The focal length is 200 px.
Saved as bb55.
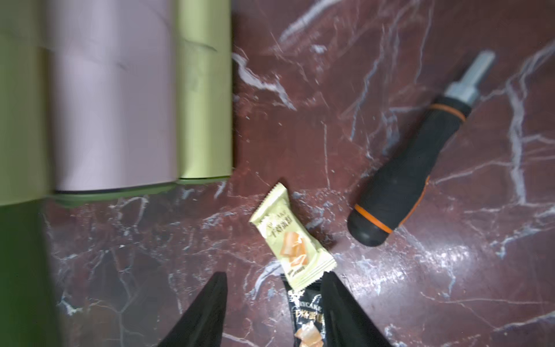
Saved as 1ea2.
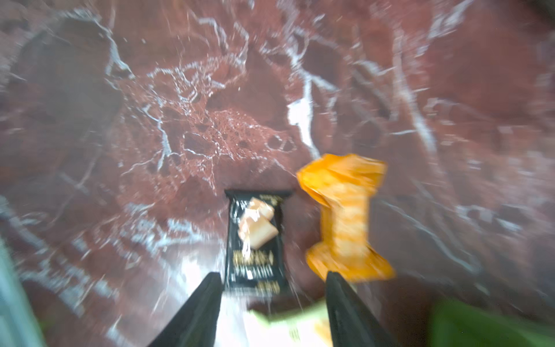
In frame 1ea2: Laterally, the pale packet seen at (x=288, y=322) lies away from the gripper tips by 1.0 centimetres to the right.
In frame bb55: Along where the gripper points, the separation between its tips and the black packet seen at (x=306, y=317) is 4.9 centimetres.
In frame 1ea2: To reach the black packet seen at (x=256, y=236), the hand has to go left.
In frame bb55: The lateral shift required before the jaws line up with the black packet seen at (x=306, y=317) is 3.3 centimetres to the right.
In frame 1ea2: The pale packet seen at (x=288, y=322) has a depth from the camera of 13.7 centimetres.
